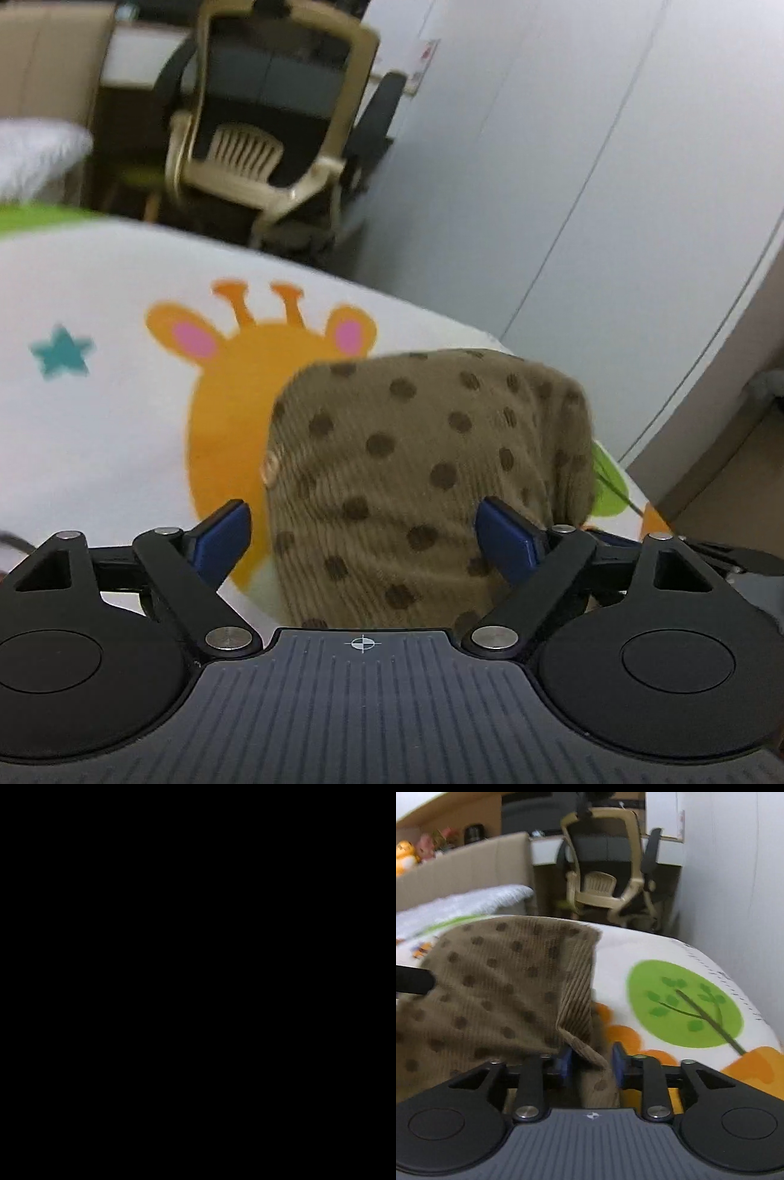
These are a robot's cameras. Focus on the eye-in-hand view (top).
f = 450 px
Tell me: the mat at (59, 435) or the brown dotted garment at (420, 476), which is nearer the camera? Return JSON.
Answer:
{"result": "brown dotted garment"}
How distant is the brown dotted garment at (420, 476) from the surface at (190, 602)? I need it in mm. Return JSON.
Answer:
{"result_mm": 101}
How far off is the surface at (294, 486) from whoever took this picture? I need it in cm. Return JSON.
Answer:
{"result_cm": 16.1}
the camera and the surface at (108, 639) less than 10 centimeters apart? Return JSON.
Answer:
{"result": true}
